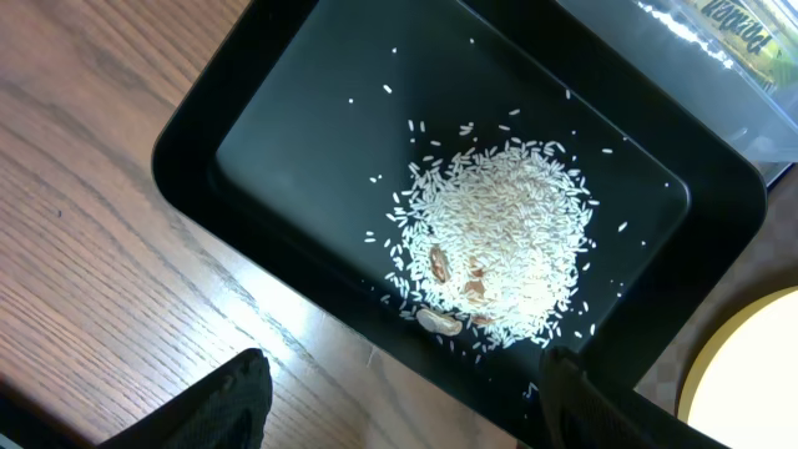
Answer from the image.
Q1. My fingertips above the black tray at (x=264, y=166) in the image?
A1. No.

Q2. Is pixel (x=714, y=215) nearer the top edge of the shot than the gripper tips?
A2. Yes.

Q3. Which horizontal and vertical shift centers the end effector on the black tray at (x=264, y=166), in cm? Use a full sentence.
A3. The gripper is lined up with the black tray once it moves 7.7 cm to the left and 0.1 cm up.

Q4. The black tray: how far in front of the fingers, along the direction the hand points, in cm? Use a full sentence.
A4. The approach depth from the fingertips to the black tray is about 15.0 cm.

